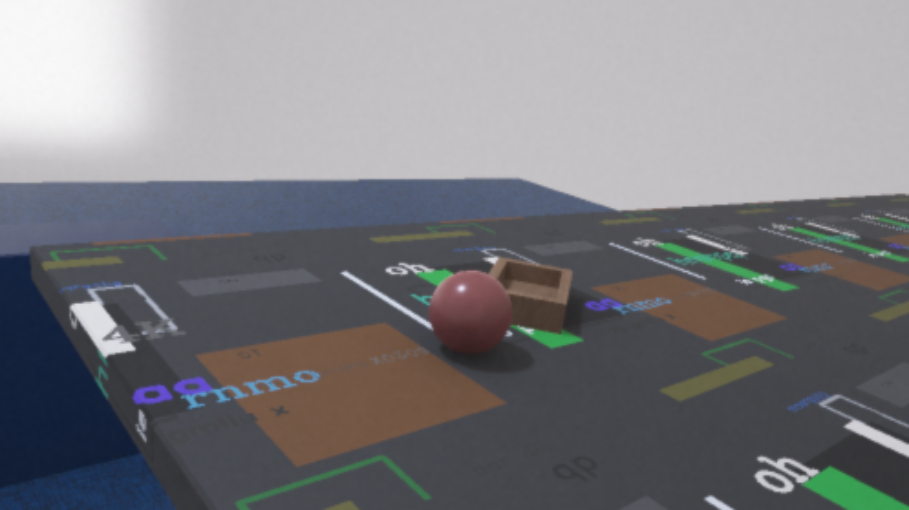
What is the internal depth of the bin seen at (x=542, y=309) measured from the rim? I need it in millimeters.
16mm
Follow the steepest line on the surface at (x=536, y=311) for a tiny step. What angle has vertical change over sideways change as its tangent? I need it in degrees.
90 degrees
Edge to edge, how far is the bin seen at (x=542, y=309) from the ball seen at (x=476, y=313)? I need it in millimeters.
36mm
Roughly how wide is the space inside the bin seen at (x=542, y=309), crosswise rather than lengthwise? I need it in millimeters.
50mm
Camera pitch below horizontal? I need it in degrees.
16 degrees
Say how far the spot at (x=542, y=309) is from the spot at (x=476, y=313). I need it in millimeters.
99mm
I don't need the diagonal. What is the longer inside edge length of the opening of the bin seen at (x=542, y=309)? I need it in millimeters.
78mm
